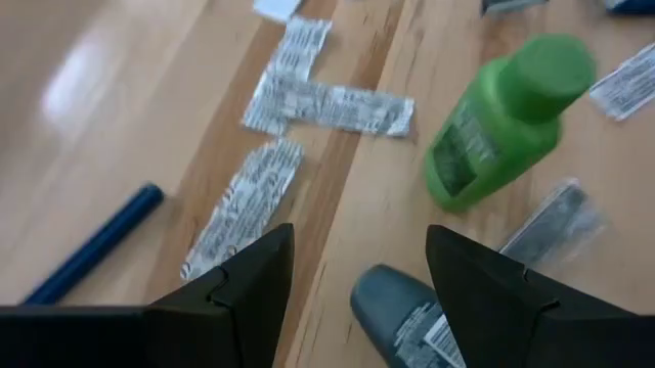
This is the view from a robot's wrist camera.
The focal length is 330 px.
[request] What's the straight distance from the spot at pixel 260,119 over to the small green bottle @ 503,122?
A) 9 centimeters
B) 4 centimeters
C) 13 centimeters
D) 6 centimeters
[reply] C) 13 centimeters
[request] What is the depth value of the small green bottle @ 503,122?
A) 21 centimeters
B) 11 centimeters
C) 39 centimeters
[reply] B) 11 centimeters
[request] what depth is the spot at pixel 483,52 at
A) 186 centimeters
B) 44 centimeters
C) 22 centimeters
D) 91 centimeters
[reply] C) 22 centimeters
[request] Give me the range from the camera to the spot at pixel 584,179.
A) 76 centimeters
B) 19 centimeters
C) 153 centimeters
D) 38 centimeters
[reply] B) 19 centimeters
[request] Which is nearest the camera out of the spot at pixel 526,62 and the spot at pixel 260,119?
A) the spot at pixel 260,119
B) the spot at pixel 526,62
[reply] B) the spot at pixel 526,62
